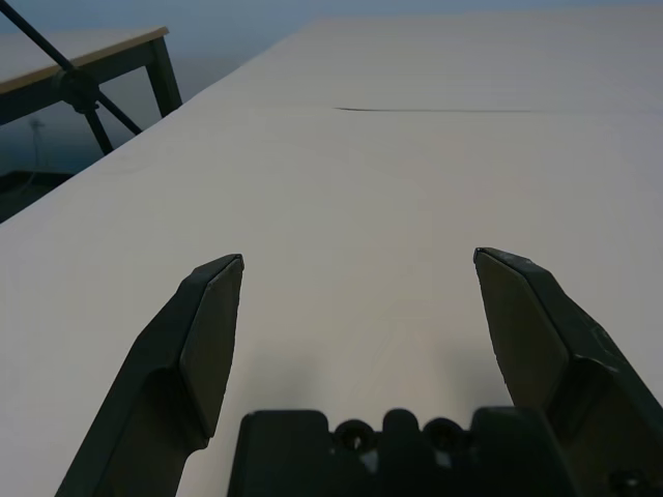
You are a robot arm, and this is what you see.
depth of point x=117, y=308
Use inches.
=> Approx. 7.9 inches.
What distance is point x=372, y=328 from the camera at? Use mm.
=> Approx. 178 millimeters.
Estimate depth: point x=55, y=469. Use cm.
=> Approx. 13.6 centimeters.
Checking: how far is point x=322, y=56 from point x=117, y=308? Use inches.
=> Approx. 20.9 inches.
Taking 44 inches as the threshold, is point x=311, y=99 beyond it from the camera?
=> No.
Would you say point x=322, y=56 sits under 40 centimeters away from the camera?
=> No.
